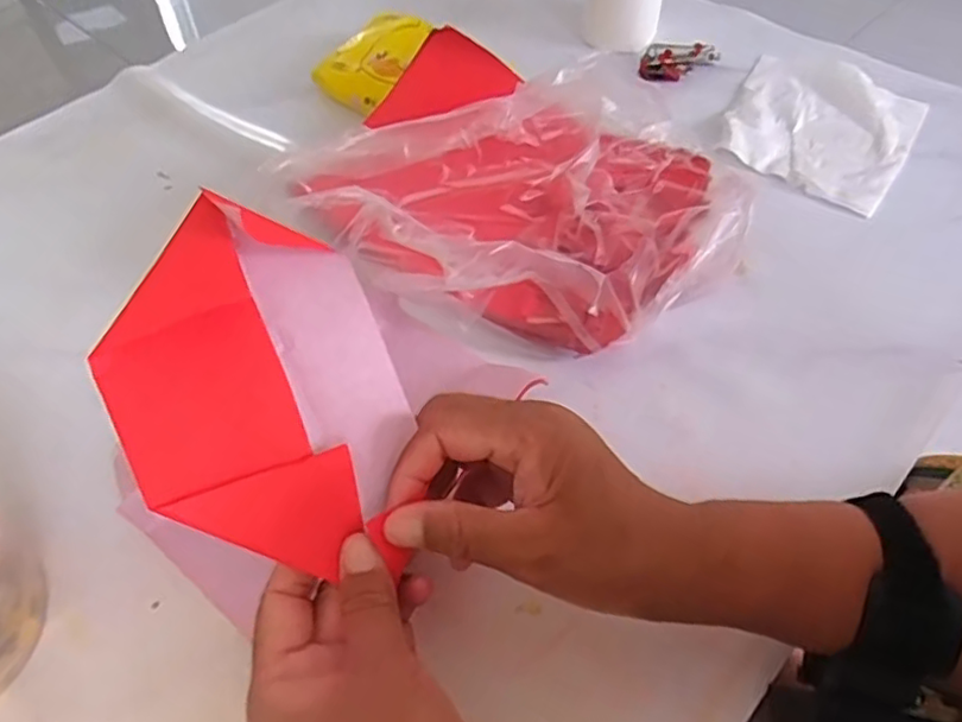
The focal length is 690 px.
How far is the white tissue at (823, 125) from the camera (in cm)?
51.4
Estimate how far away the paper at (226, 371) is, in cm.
27.7
